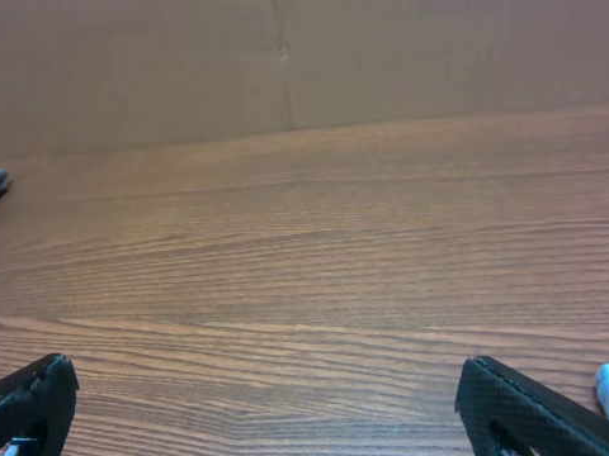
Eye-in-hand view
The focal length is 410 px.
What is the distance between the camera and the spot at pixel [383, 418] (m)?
Roughly 0.253m from the viewpoint.

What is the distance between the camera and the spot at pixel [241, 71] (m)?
Roughly 0.578m from the viewpoint.

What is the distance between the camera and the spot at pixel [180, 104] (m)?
Roughly 0.616m from the viewpoint.

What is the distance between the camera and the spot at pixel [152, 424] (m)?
Roughly 0.263m from the viewpoint.

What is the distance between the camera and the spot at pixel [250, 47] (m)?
Roughly 0.557m from the viewpoint.

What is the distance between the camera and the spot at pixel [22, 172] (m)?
Roughly 0.651m from the viewpoint.

